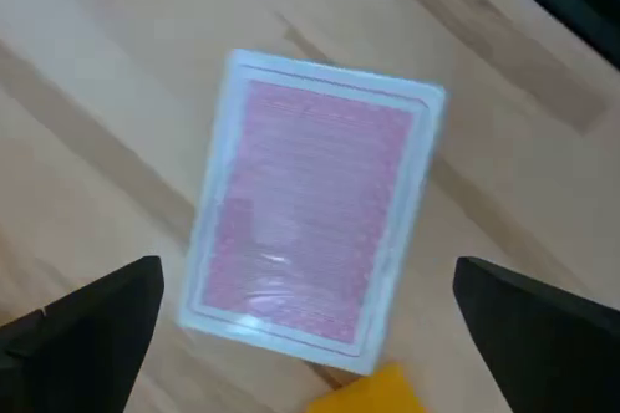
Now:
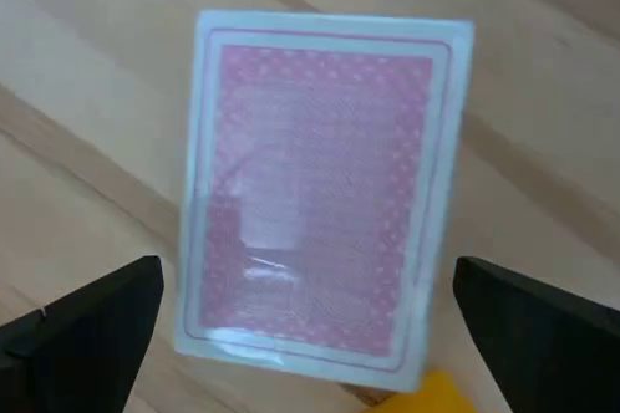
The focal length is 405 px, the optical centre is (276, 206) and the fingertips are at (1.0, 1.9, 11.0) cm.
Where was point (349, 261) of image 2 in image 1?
[329, 263]
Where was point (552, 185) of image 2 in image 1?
[496, 219]
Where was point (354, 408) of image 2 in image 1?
[319, 389]
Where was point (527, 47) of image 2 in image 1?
[488, 110]
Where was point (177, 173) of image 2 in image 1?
[196, 177]
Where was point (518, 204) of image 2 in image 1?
[468, 231]
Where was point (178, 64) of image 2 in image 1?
[205, 84]
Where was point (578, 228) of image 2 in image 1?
[513, 254]
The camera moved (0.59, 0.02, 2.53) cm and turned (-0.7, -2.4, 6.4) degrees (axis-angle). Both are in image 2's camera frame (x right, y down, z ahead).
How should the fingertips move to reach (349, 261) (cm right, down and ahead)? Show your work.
Same point in image 1: (329, 263)
Lens distortion: small
Without the rotation = (329, 263) rotated by (0.7, 2.4, -6.4) degrees = (352, 251)
Shift in y = 251 - 261 = -10 px
Pixels from centre = 251 - 206 = 45 px
Depth = (focal length * move down - pixels from centre * move ahead) / shift = (405 * 0.02 - 45 * 2.53) / (-10) = (8.1 - 113.85) / (-10) = -105.75 / (-10) = 10.6 cm
Right of the camera = (x - centre x) * depth / focal length = (349 - 276) * 10.6 / 405 = 1.9 cm
Down from the camera = (y - centre y) * depth / focal length = (261 - 206) * 10.6 / 405 = 1.4 cm
From the fingertips = (right, down, depth) - fingertips = (1.9, 1.4, 10.6) - (1.0, 1.9, 11.0) = (0.9, -0.5, -0.4) cm
Between the fingers? yes
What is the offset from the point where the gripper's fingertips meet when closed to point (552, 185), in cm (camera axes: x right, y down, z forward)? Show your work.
Same point in image 1: (496, 219)
Lens distortion: small
Without the rotation = (496, 219) rotated by (0.7, 2.4, -6.4) degrees = (518, 188)
Shift in x = 518 - 552 = -34 px
Pixels from centre = 518 - 276 = 242 px
Depth = (focal length * move right - pixels from centre * move ahead) / shift = (405 * 0.59 - 242 * 2.53) / (-34) = (238.95 - 612.26) / (-34) = -373.31 / (-34) = 11.0 cm
Right of the camera = (x - centre x) * depth / focal length = (552 - 276) * 11.0 / 405 = 7.5 cm
Down from the camera = (y - centre y) * depth / focal length = (185 - 206) * 11.0 / 405 = -0.6 cm
From the fingertips = (right, down, depth) - fingertips = (7.5, -0.6, 11.0) - (1.0, 1.9, 11.0) = (6.5, -2.5, 0.0) cm
Between the fingers? no
